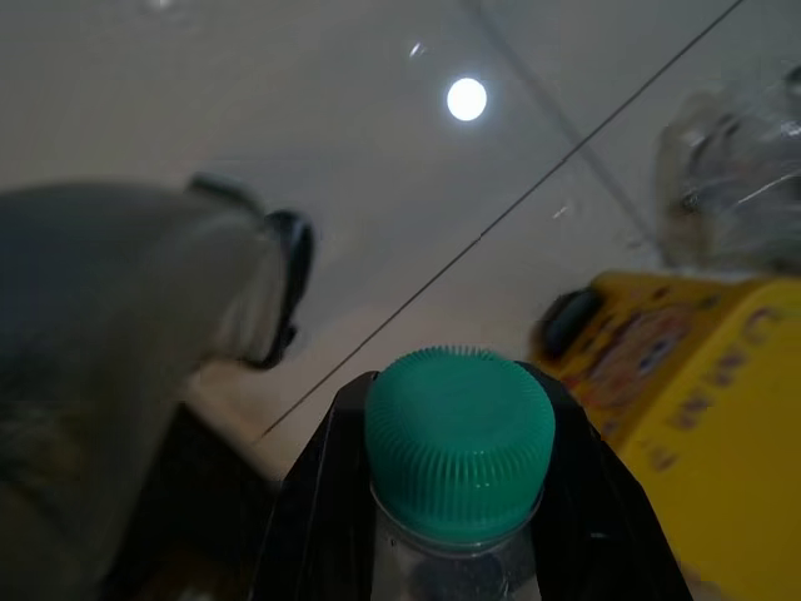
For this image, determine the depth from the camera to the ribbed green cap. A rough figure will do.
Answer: 7 cm
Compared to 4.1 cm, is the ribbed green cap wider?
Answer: No
